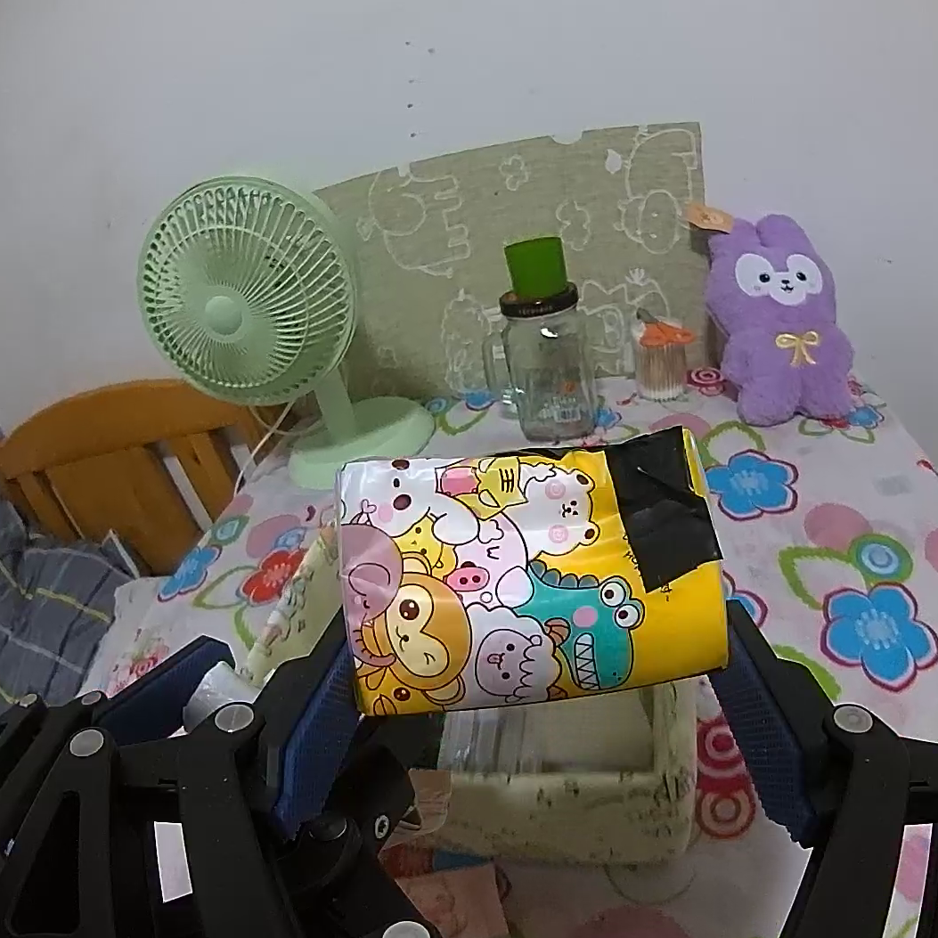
(1) Using pixel coordinates with the origin at the top-left corner, does the yellow cartoon tissue pack located at (526, 577) have a smaller x value than the purple plush located at (787, 355)?
Solution: yes
(2) In the OpenGL convention, where the camera looks down the negative z axis, which object has the more negative z value, the green fan located at (243, 272) or the yellow cartoon tissue pack located at (526, 577)?
Solution: the green fan
(3) Would a negative result for the width of the purple plush located at (787, 355) minus the width of the yellow cartoon tissue pack located at (526, 577) indicate a calculation mistake?
Solution: yes
(4) Two boxes are each made to snugly fit one item, the yellow cartoon tissue pack located at (526, 577) or the purple plush located at (787, 355). Which box is made for the yellow cartoon tissue pack located at (526, 577), the smaller box or the bigger box?
Solution: the smaller box
(5) If the wrist camera were rolled a half turn about its viewing axis before the shot, which side of the green fan located at (243, 272) would the yellow cartoon tissue pack located at (526, 577) appear on, left or right?
Solution: left
(6) After a quarter turn to the right, which edge would the green fan located at (243, 272) be closer to, the bottom or top?
Solution: top
